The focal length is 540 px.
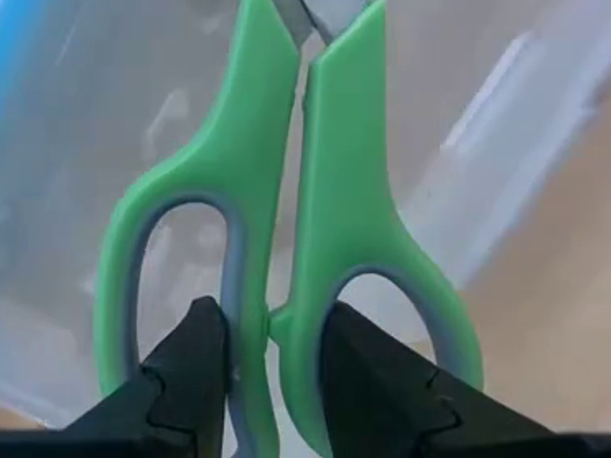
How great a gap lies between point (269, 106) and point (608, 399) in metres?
0.181

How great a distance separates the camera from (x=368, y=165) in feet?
0.321

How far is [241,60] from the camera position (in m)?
0.091

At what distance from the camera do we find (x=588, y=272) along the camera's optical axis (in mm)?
192

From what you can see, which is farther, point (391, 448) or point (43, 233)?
point (43, 233)

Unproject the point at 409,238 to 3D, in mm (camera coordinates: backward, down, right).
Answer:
(-104, 2, 19)

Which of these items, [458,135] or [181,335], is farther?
[458,135]

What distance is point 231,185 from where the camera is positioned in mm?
94

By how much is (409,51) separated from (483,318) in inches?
3.64

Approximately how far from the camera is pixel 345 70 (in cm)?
9.4

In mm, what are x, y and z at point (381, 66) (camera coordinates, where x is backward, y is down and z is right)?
(-96, -28, 13)

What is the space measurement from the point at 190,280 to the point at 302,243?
86mm

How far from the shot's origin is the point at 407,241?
0.104 metres

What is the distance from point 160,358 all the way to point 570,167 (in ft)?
0.503

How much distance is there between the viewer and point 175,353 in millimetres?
76

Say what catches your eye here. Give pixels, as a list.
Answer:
- green-handled scissors (277, 182)

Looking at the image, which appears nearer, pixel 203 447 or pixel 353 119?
pixel 203 447

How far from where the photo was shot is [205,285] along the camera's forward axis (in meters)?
0.174
